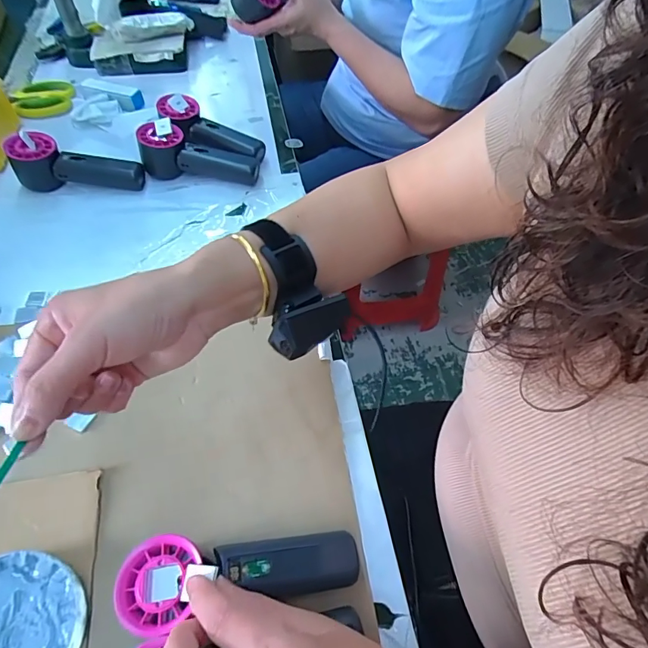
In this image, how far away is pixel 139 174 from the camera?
22.58 inches

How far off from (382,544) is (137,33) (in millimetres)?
871

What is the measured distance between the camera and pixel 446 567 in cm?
40.0

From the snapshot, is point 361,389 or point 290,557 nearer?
point 290,557

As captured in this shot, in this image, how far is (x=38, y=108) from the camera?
2.220ft

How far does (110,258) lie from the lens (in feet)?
1.694

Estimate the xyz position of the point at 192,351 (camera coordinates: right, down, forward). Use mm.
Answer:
(-93, 19, 306)

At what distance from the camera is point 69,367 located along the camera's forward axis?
24.5cm

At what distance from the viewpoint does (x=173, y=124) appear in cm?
57.5

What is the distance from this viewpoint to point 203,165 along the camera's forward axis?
22.84 inches

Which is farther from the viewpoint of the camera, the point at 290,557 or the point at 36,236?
the point at 36,236

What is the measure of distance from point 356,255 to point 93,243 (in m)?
0.347

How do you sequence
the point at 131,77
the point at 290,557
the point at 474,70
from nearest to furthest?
the point at 290,557 → the point at 474,70 → the point at 131,77

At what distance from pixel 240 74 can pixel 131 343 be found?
722mm

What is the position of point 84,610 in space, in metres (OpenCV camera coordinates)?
(-0.167, 0.200, 0.304)

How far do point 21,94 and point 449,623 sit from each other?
2.941ft

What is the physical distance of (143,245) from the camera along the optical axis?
526 mm

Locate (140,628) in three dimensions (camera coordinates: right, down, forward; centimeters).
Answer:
(-11.4, 19.0, 27.2)

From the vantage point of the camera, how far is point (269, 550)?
1.009ft

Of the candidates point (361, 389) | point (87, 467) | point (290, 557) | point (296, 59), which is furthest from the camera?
point (361, 389)

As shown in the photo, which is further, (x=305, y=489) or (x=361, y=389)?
(x=361, y=389)

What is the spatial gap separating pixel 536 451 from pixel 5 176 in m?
0.688

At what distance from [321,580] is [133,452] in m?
0.190
